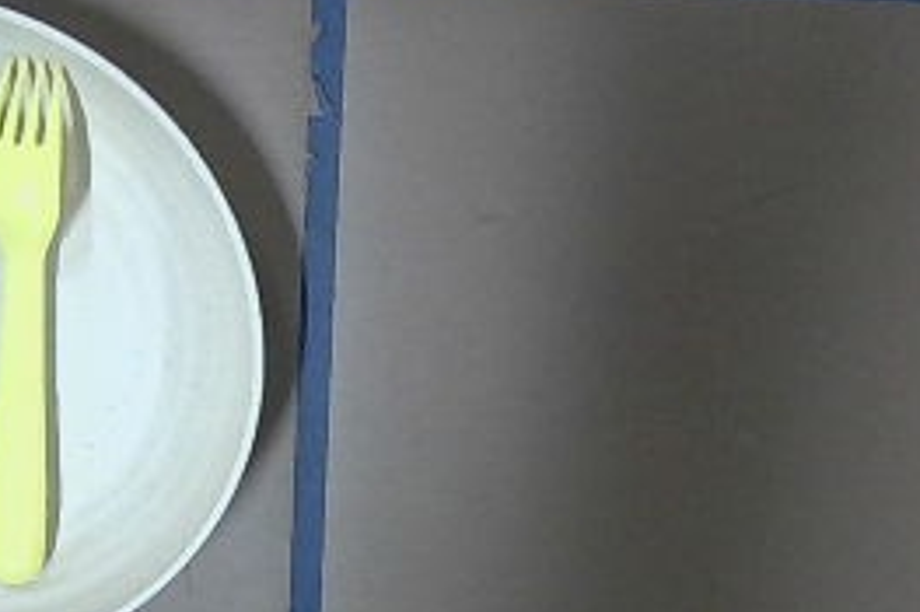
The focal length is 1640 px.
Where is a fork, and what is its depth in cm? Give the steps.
Pixel: (26, 124)
Endpoints: (3, 582), (24, 58)
Apparent size = sqrt((24 - 3)^2 + (582 - 58)^2) = 524 px
Actual size ≈ 15.6 cm
Depth = focal length * actual size / apparent size = 1640 * 15.6 / 524 = 48.8 cm
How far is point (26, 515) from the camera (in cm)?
48.5
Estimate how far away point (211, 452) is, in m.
0.481
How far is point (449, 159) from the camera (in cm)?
47.0
